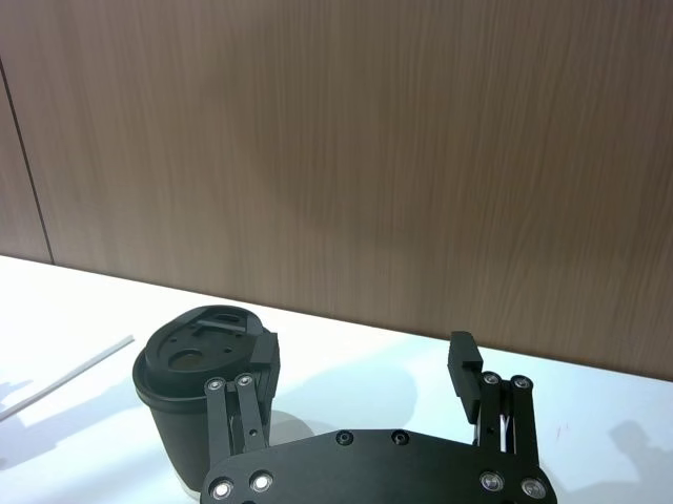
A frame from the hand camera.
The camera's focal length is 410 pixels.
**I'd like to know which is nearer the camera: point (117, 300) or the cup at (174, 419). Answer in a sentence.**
Between the cup at (174, 419) and point (117, 300), the nearer to the camera turns out to be the cup at (174, 419).

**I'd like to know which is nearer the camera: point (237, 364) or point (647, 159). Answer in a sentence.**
Between point (647, 159) and point (237, 364), the nearer to the camera turns out to be point (237, 364).

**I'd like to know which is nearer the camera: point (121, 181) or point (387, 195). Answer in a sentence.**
Between point (387, 195) and point (121, 181), the nearer to the camera turns out to be point (387, 195).

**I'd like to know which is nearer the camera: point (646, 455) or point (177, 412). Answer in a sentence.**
Between point (177, 412) and point (646, 455), the nearer to the camera turns out to be point (177, 412).

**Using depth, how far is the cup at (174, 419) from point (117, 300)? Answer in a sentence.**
The real-world distance between the cup at (174, 419) and point (117, 300) is approximately 35.1 cm.

